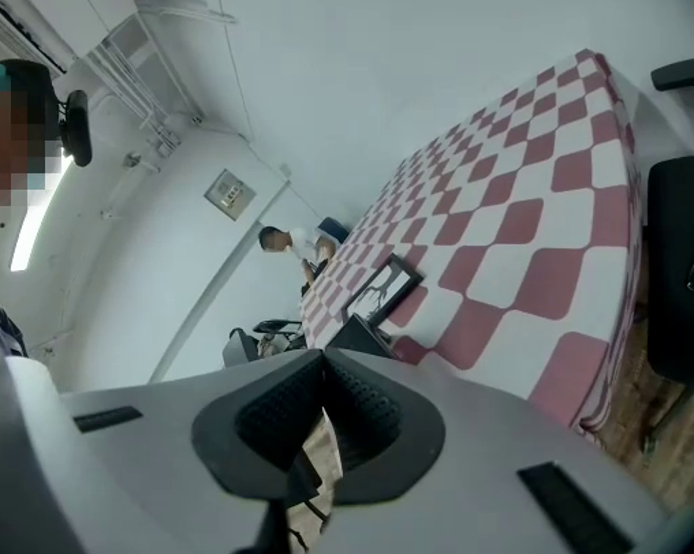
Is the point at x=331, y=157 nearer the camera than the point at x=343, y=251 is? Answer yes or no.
no
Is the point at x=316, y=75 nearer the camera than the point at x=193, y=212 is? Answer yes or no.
yes
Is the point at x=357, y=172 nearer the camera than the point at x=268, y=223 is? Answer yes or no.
yes
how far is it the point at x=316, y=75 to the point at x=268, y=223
6.4 feet
